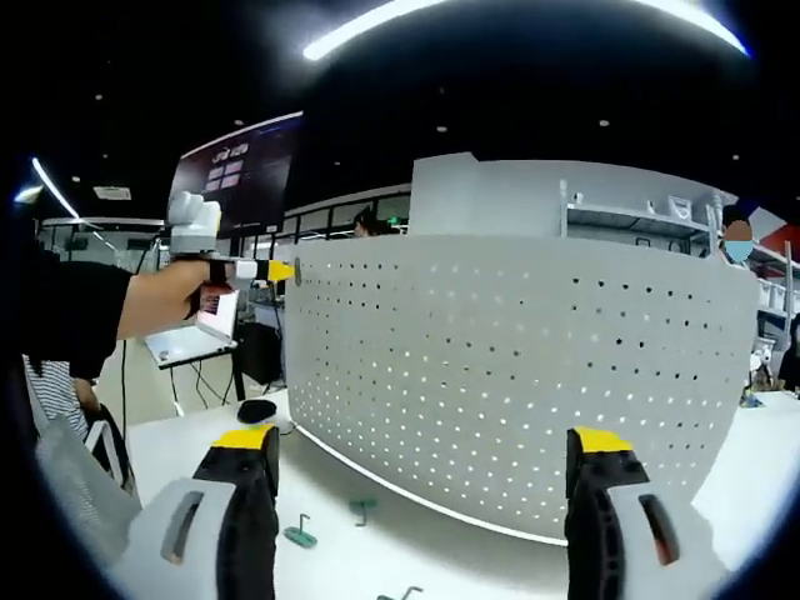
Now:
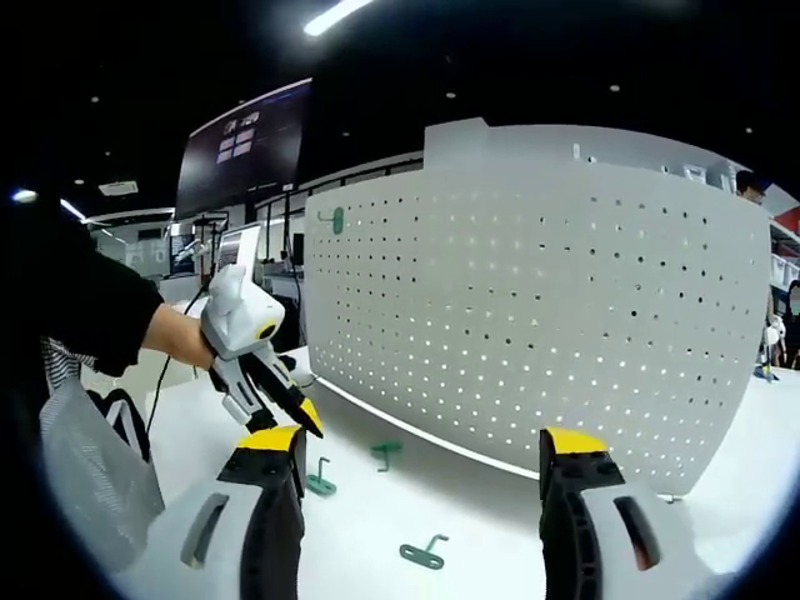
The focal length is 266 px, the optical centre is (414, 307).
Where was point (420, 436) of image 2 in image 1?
[397, 492]
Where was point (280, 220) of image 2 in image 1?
[267, 245]
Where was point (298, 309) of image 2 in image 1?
[279, 341]
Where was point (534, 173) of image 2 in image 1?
[517, 250]
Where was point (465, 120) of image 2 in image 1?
[454, 154]
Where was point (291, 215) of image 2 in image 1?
[278, 240]
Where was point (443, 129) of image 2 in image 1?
[431, 163]
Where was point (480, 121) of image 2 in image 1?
[469, 156]
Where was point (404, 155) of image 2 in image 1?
[392, 187]
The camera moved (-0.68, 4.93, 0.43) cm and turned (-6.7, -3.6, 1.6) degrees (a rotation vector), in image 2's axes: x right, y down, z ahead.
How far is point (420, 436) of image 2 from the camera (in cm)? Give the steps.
Match in image 1: (397, 492)
Lens distortion: too large to triangulate
Depth ≈ 36.5 cm
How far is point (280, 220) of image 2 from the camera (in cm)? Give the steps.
Match in image 1: (267, 245)
Lens distortion: too large to triangulate
Depth ≈ 445.6 cm
